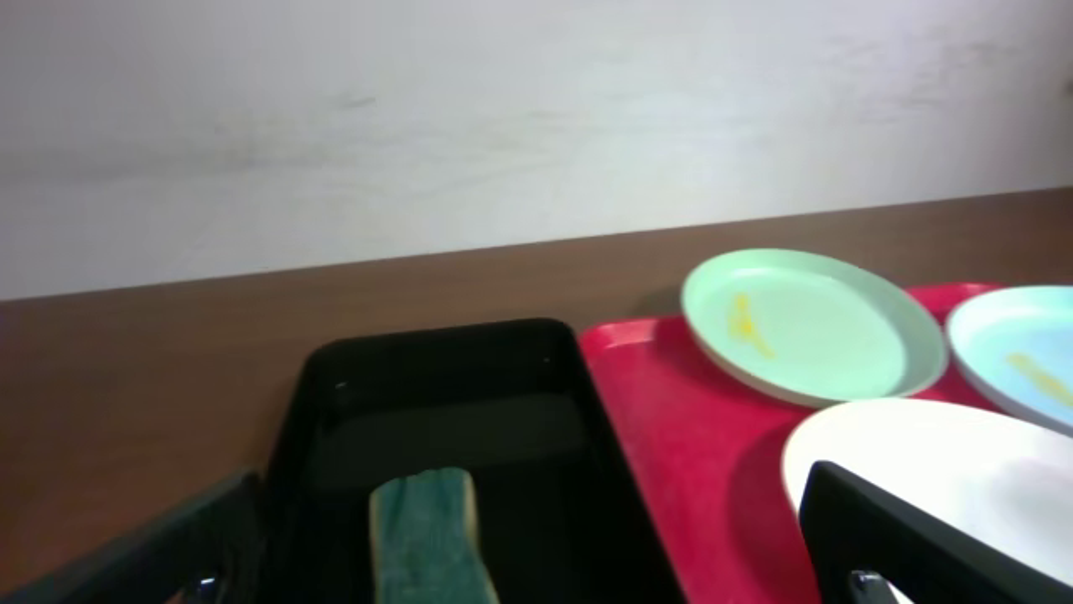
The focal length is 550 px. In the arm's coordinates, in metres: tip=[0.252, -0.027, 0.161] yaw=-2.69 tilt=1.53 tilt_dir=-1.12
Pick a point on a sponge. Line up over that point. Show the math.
Sponge: pixel (433, 536)
Where the gripper would land: below the picture
Gap right in the picture ≈ -0.052 m
Gap up in the picture ≈ 0.105 m
Picture right, in the arm's axes = (cos(yaw), sin(yaw)) = (cos(-2.69), sin(-2.69)) = (-0.900, -0.436)
Picture up, in the arm's axes = (-sin(yaw), cos(yaw)) = (0.436, -0.900)
Move = gap right × picture right + gap up × picture up = -0.052 × (-0.900, -0.436) + 0.105 × (0.436, -0.900) = (0.093, -0.072) m
New position = tip + move = (0.252, -0.027) + (0.093, -0.072) = (0.345, -0.099) m
Distance to move = √(0.093² + (-0.072)²) = 0.118 m
Lined up to begin with (within 0.02 m)? 0.118 ≥ 0.02, so no
